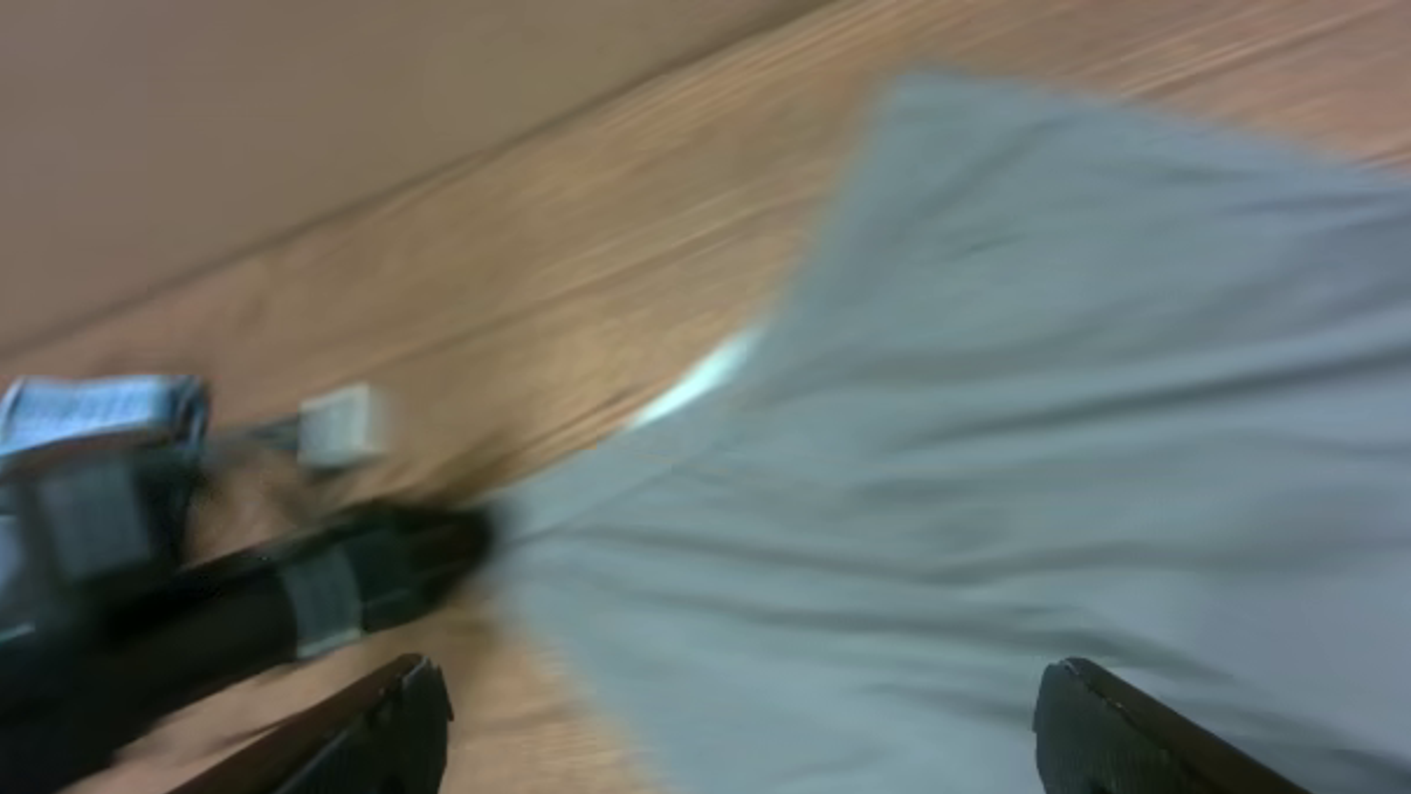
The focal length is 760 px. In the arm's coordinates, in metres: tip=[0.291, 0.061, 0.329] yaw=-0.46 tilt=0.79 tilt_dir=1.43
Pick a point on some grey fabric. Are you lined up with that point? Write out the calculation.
Grey fabric: at (1098, 429)
Where the gripper would land if lowered vertically: (940, 671)
Offset right in the image ≈ 0.094 m
Offset up in the image ≈ 0.126 m
Image right, in the arm's axes = (cos(yaw), sin(yaw)) = (cos(-0.46), sin(-0.46)) = (0.896, -0.444)
Image up, in the arm's axes = (-sin(yaw), cos(yaw)) = (0.444, 0.896)
Move = offset right × image right + offset up × image up = 0.094 × (0.896, -0.444) + 0.126 × (0.444, 0.896) = (0.140, 0.071) m
New position = tip + move = (0.291, 0.061) + (0.140, 0.071) = (0.431, 0.132) m
Length of the move = √(0.140² + 0.071²) = 0.157 m
Lined up (within 0.02 m)? 0.157 ≥ 0.02, so no
